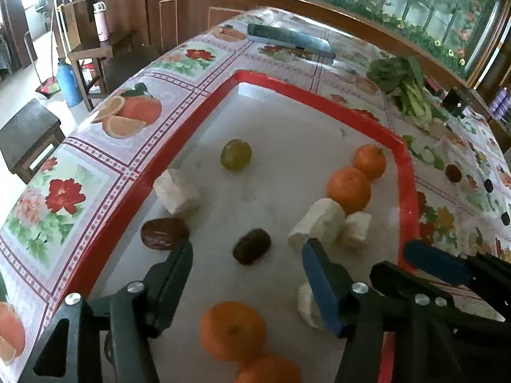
Can I get the width of the dark date @ (x=252, y=246)? Roughly is fine. Tell me briefly. Answer: 3 centimetres
teleop here, will the green fruit @ (x=236, y=155) fit between the pads at 1 centimetre open? Answer: No.
The red-rimmed tray @ (x=324, y=103) and the dark flat case @ (x=287, y=39): distance? Roughly is fine. Tell me briefly. Answer: Close to 22 centimetres.
